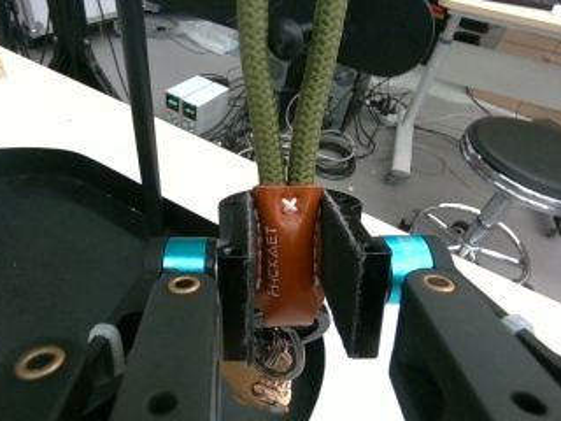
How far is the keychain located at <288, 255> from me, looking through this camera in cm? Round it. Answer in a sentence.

That's 9 cm.

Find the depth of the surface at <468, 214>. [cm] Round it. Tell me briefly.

Roughly 139 cm from the viewpoint.

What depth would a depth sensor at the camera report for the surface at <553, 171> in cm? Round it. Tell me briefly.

Around 86 cm.

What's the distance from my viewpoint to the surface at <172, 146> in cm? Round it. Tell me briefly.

Looks like 38 cm.

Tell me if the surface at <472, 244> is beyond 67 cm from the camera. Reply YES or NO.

YES

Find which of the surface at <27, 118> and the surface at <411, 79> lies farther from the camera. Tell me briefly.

Probably the surface at <411, 79>.

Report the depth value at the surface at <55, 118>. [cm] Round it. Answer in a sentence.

That's 37 cm.

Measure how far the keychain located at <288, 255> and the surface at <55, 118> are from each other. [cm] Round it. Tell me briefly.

~38 cm

